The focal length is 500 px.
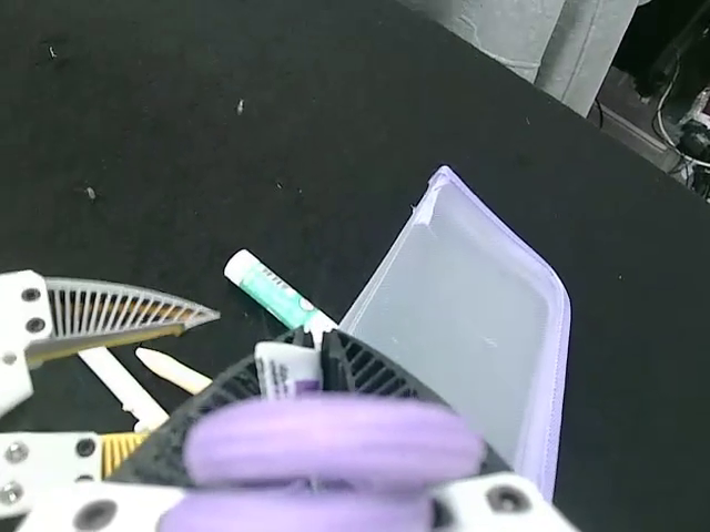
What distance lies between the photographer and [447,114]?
391 mm

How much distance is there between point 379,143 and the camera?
0.373 metres

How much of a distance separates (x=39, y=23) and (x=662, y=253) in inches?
19.42

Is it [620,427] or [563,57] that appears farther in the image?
[563,57]

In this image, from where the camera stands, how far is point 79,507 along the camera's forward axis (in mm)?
71

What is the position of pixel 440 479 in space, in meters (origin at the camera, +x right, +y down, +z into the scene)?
(0.016, 0.036, 0.084)

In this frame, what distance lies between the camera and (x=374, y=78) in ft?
1.306

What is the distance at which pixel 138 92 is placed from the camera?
36.7cm

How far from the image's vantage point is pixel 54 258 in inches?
12.15

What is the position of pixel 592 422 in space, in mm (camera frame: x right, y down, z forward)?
(148, 98, 306)

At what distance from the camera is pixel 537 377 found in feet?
1.030

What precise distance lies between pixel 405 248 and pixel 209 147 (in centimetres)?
15.5

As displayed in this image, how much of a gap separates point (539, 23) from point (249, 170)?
1.401ft

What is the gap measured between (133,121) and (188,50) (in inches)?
3.02

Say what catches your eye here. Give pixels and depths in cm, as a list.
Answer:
- pouch (466, 321): 32.2 cm

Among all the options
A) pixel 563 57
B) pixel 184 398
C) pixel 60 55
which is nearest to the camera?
pixel 184 398

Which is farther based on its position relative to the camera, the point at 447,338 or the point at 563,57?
the point at 563,57

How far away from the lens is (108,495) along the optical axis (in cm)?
7.4
